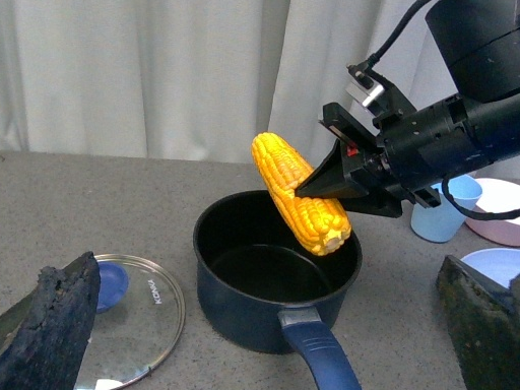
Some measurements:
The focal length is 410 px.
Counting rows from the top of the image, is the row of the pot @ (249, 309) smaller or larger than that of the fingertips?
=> Larger
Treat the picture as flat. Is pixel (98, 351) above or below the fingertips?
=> Below
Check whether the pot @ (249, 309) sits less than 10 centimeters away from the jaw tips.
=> No
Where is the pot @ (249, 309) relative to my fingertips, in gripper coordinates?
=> 0.8 centimeters to the right, 19.7 centimeters down, 17.6 centimeters forward
